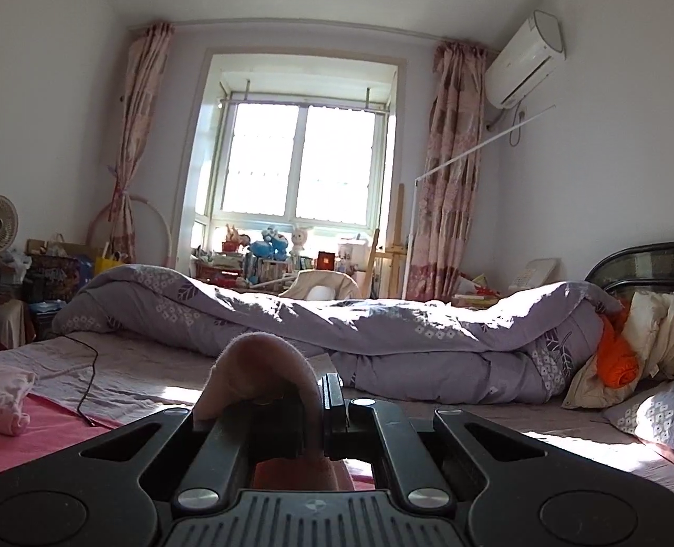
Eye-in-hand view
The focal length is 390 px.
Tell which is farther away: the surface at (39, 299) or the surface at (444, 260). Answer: the surface at (444, 260)
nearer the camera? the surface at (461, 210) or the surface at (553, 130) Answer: the surface at (553, 130)
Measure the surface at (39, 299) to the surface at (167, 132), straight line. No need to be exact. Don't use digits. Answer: one hundred fifty-four centimetres
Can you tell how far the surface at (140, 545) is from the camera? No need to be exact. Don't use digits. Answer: four centimetres
